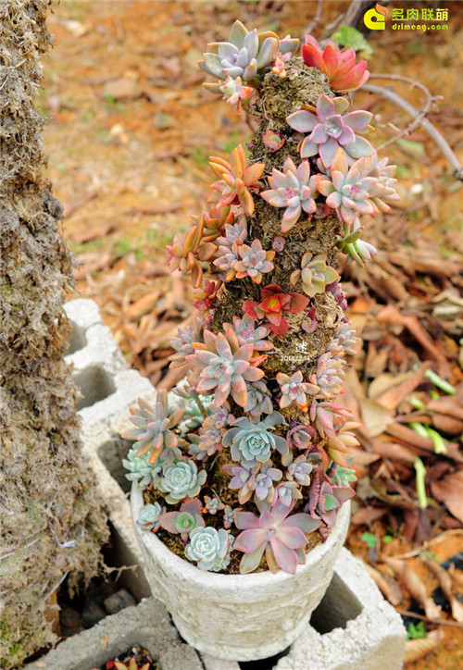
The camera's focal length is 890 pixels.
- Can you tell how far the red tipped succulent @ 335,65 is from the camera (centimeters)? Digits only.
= 78.2
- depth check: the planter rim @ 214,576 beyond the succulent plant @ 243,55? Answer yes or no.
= Yes
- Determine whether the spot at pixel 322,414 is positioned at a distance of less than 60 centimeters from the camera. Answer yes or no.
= No
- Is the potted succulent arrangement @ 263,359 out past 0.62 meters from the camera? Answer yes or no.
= Yes
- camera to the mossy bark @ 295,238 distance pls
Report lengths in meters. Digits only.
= 0.840
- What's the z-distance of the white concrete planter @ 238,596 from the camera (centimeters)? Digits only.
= 91.3
